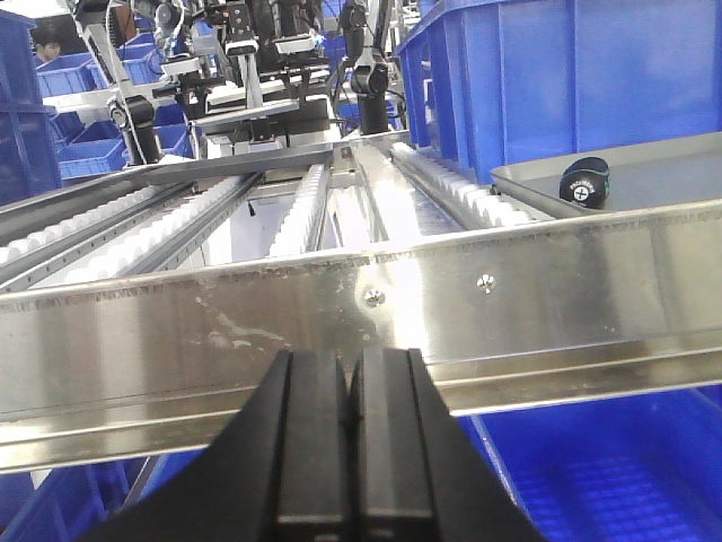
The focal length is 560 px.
<question>What's the range from the camera to pixel (287, 166) (millimetres)?</question>
<answer>Around 1000 millimeters</answer>
<question>How far is pixel (344, 154) away from pixel (191, 180) (millimetres)?</question>
<answer>Around 280 millimeters</answer>
<question>Need depth of pixel (344, 154) from the camera. Answer in millimetres.</question>
<answer>Around 1011 millimeters</answer>
<question>Pixel (176, 377) to pixel (46, 466), how far (millimetres)?</question>
<answer>Around 87 millimeters</answer>
<question>Depth estimate for pixel (135, 183), please. Answer in millimetres.</question>
<answer>Around 1026 millimeters</answer>
<question>Does the camera see pixel (191, 180) from a shorter distance than pixel (41, 331)? Write 1 for yes and 0 for no.</question>
<answer>0</answer>
<question>Judging from the image, how far is pixel (41, 331) from pixel (135, 183) (millimetres)?</question>
<answer>Around 798 millimeters</answer>
